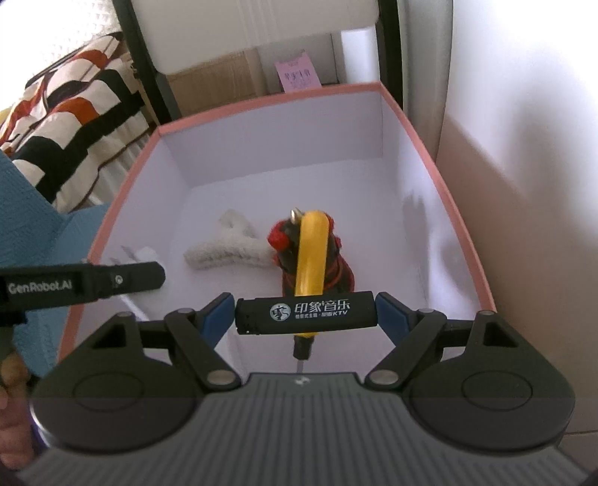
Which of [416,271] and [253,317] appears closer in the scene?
[253,317]

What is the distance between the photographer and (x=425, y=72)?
25.8 centimetres

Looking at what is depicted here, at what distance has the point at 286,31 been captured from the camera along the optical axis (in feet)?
0.87

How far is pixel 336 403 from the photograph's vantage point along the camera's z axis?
0.05m

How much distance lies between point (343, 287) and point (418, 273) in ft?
0.26

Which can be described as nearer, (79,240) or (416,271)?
(416,271)

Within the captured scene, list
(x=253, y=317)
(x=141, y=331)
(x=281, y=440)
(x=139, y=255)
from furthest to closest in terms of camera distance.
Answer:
(x=139, y=255)
(x=253, y=317)
(x=141, y=331)
(x=281, y=440)

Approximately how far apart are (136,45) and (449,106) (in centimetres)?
37.9

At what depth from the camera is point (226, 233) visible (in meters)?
0.29

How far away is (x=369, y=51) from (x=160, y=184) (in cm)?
56.6

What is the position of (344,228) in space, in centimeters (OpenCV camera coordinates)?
(4.5, -0.8, 30.8)

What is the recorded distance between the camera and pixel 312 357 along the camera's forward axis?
22.9cm

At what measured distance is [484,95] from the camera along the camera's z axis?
0.18 m

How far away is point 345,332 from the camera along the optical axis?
23.7cm

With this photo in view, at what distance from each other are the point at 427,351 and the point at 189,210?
1.206ft

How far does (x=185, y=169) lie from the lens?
36.8 cm

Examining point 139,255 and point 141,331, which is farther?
point 139,255

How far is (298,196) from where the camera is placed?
1.149 feet

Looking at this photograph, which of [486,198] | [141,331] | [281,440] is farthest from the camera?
[486,198]

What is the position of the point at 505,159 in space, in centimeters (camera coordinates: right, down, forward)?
(17.0, -6.5, 18.2)

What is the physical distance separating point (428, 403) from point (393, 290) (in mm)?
215

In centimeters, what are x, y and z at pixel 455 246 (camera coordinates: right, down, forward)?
(10.0, 0.7, 16.4)

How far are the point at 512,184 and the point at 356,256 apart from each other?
17.2 centimetres
